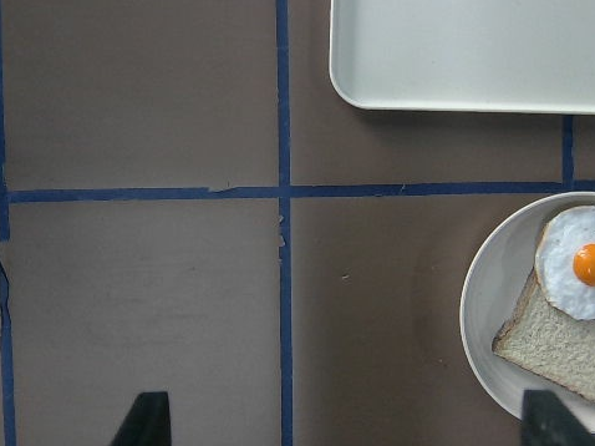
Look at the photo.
Operator: Would the test x < width / 2 evaluate to true for the plate at <501, 265>?
Robot: No.
Operator: Which image half, right or left, should the arm drop a lid in so it shares a side with the part of the plate at <501, 265>?
Robot: Right.
Operator: Which way should the wrist camera pan, left or right, to bring the bread at <581, 355> to the middle of the image?
Robot: Right.
